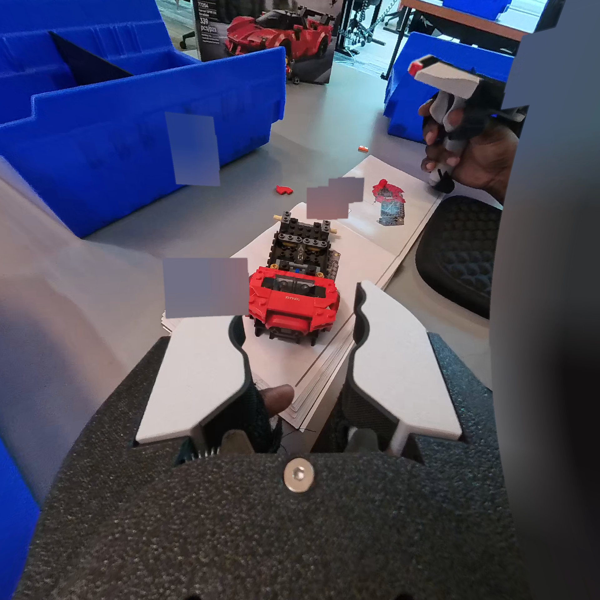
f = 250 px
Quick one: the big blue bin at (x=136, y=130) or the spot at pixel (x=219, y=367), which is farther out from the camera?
I'd go with the big blue bin at (x=136, y=130).

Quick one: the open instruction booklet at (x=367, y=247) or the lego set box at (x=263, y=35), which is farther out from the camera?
I'd go with the lego set box.

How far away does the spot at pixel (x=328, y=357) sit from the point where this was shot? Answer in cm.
It's 19.2 cm away.

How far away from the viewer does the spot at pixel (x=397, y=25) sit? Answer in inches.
I'd estimate 158.8 in.

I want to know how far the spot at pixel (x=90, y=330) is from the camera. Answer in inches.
That's 7.0 in.

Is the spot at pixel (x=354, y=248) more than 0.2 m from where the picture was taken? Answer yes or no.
Yes

